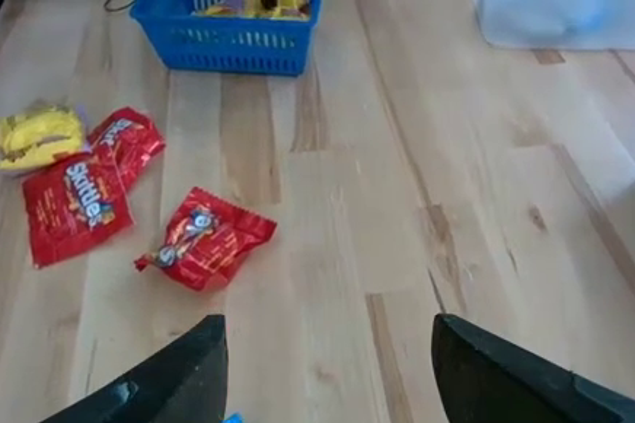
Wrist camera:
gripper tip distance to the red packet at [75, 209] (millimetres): 282
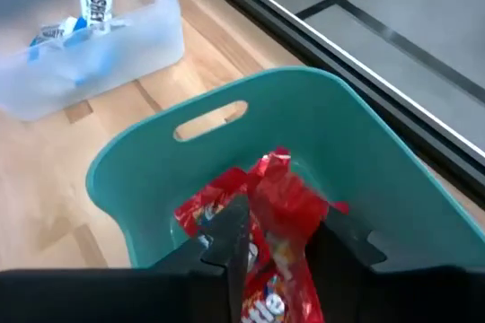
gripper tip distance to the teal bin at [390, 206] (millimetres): 83
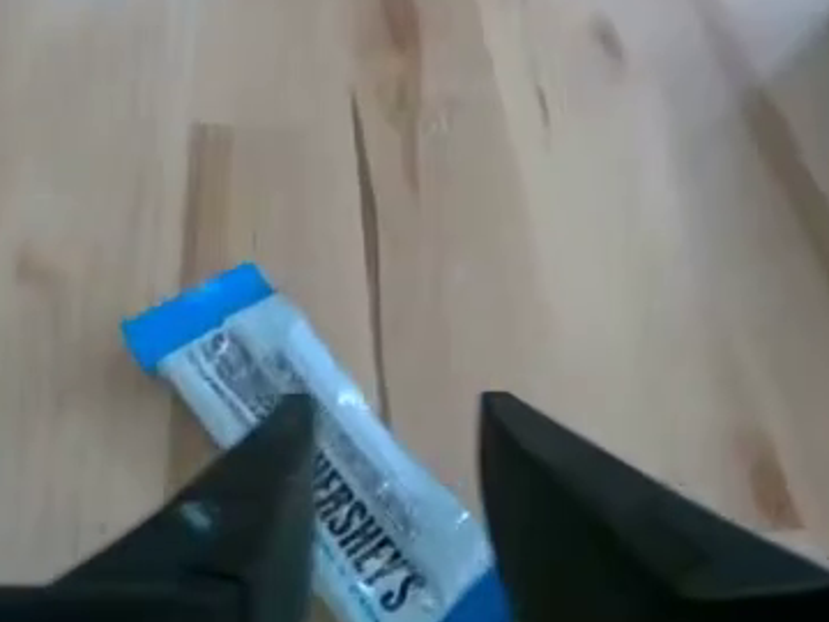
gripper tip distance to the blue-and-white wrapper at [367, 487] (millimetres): 17
